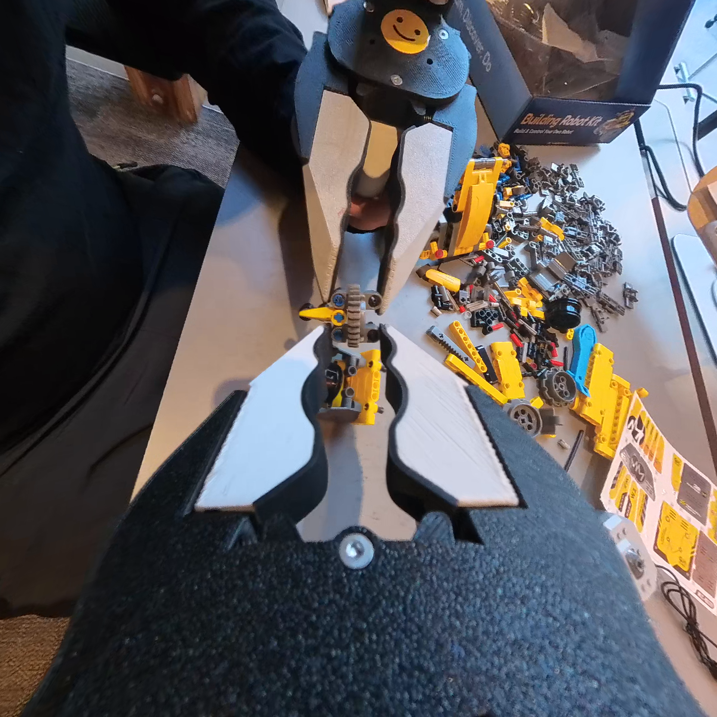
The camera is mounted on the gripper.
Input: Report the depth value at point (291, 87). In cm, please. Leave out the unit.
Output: 23.0
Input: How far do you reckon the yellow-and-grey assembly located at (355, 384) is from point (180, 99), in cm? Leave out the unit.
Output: 126.5
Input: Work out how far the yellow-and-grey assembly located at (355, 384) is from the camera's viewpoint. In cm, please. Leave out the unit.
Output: 23.2
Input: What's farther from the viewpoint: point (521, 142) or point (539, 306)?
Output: point (521, 142)
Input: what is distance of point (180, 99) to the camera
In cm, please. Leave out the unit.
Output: 96.9
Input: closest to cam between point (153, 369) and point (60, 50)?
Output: point (60, 50)
